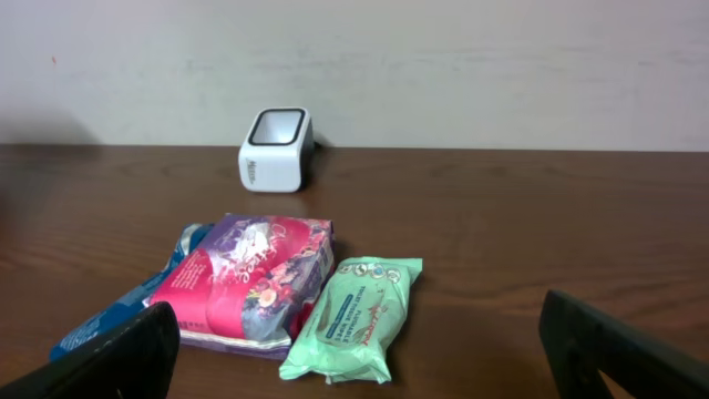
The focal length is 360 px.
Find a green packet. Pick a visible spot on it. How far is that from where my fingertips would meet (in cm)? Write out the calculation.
Where the fingertips would meet: at (350, 330), depth ≈ 9.5 cm
Green packet: at (356, 320), depth ≈ 26.7 cm
Ahead = object depth − fingertip depth = 26.7 − 9.5 = 17.2 cm
Right of the fingertips ≈ 0.4 cm
Down from the fingertips ≈ 5.6 cm
Total distance = √(ahead² + right² + down²) = √(17.2² + 0.4² + 5.6²) = 18.1 cm
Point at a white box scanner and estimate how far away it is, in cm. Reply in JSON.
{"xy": [279, 143], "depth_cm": 48.2}
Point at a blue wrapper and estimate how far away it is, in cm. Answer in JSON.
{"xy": [126, 308], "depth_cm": 29.2}
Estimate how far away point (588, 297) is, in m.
0.308
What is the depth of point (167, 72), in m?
0.613
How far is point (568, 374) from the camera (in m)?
0.084
